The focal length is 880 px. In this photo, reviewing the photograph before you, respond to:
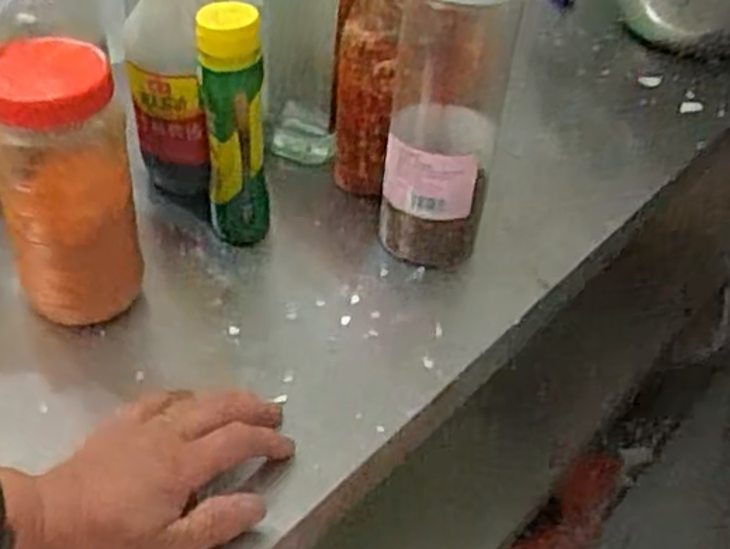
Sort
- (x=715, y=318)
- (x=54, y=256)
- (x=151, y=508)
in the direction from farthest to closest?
(x=715, y=318), (x=54, y=256), (x=151, y=508)

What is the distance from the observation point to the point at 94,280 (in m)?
0.527

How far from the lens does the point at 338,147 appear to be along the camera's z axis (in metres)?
0.671

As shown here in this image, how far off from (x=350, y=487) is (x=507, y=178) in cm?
33.7

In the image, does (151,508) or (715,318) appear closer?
(151,508)

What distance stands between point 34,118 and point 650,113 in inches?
21.03

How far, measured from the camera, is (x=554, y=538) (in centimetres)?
114.9

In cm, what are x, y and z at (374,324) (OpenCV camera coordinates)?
(0.6, 3.3, 57.2)

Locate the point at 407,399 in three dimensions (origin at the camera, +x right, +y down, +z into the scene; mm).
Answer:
(24, 73, 515)

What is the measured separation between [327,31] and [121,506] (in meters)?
0.462

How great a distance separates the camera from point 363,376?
534mm

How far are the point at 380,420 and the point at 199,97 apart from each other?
0.830 feet

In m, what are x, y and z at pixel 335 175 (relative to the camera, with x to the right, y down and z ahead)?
(-0.024, -0.077, 0.686)

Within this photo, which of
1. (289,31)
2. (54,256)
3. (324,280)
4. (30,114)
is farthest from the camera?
(289,31)

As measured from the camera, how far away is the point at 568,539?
1146mm

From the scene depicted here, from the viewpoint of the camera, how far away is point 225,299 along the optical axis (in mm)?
588

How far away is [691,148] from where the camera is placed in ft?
2.380

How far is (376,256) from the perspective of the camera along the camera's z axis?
0.617 m

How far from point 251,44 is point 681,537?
1.218 meters

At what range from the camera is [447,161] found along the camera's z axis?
0.568 meters

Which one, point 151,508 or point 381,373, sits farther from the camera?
point 381,373

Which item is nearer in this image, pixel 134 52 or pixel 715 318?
pixel 134 52

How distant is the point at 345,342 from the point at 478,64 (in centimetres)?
20.1
